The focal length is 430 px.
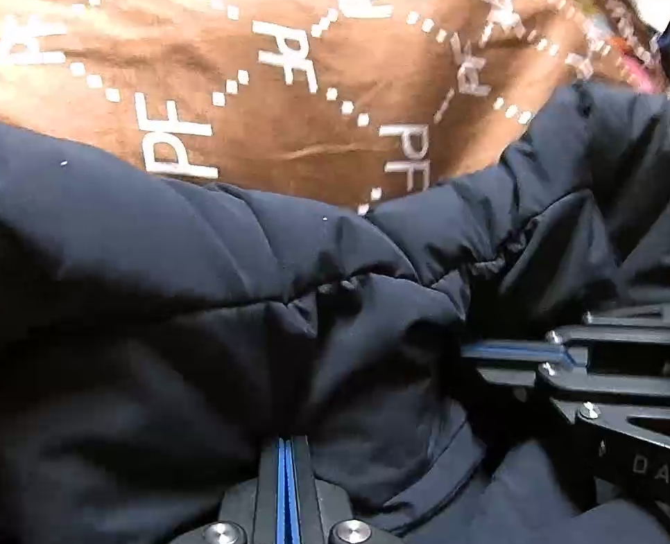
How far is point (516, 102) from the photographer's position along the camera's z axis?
211 millimetres

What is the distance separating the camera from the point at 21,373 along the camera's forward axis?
7.5 cm

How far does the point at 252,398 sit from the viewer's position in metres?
0.100

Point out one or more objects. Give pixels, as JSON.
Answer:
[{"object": "dark navy padded jacket", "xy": [74, 290]}]

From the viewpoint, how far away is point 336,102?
17.5 centimetres

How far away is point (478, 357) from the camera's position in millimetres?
125

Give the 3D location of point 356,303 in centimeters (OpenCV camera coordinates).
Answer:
(0.6, 0.8, 11.2)

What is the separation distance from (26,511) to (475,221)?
152 mm

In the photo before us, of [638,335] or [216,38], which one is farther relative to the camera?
[216,38]

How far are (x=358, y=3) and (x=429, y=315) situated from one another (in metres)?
0.164

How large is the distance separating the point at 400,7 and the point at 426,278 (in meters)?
0.162

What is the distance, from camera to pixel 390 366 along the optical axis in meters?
0.115

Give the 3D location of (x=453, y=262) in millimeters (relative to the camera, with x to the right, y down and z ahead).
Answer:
(37, -4, 130)

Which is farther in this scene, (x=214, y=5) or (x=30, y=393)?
(x=214, y=5)

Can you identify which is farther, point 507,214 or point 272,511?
point 507,214

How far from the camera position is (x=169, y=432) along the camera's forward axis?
0.293ft

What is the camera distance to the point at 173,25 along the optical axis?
14.6 cm

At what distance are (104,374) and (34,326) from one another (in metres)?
0.020
